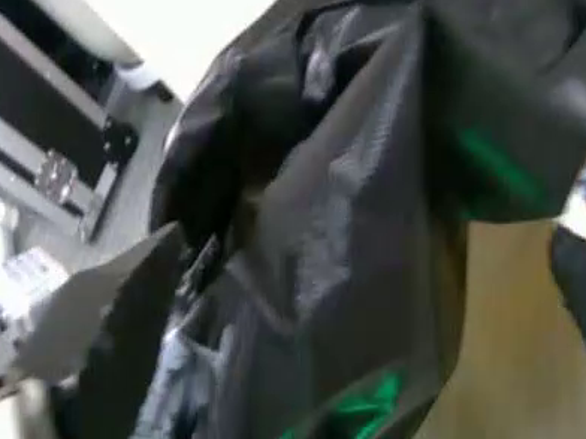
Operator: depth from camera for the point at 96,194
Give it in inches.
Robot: Around 47.5in.
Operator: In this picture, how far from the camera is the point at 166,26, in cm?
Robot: About 72.4cm from the camera.
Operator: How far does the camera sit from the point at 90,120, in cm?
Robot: Roughly 119.5cm.
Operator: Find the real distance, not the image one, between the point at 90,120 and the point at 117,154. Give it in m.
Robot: My estimate is 0.088m.
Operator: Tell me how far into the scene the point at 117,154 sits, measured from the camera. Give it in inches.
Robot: 48.9in.
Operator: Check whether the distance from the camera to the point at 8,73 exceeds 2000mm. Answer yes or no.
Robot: no
